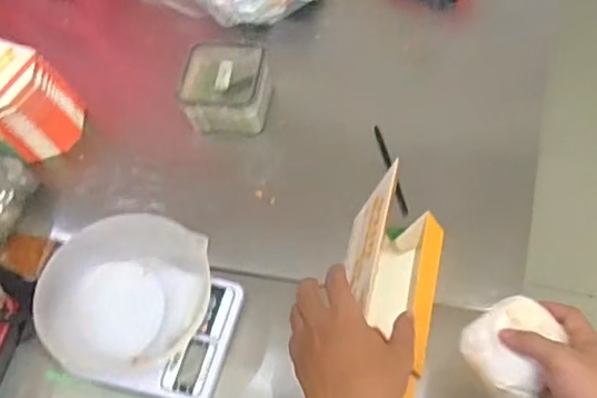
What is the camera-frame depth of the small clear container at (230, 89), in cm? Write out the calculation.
Edge pixels: (177, 90), (272, 90)
True size parallel to the image plane ≈ 12.4 cm
Size in the image = 272 − 177 = 95 px
Focal length ≈ 620 px
Depth = focal length × true size / size in the image = 620 × 12.4 / 95 = 80.9 cm
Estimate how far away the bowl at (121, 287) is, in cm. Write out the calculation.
Edge pixels: (33, 297), (209, 297)
True size parallel to the image plane ≈ 19.1 cm
Size in the image = 209 − 33 = 176 px
Depth = focal length × true size / size in the image = 620 × 19.1 / 176 = 67.3 cm
